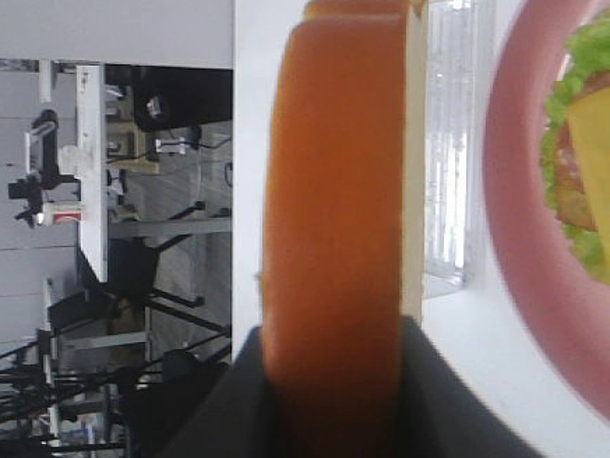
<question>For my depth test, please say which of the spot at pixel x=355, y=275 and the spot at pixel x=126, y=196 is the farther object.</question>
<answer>spot at pixel x=126, y=196</answer>
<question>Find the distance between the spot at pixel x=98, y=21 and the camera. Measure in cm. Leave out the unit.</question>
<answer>78.1</answer>
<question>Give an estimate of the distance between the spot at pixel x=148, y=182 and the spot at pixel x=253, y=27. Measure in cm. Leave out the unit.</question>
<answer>490.1</answer>
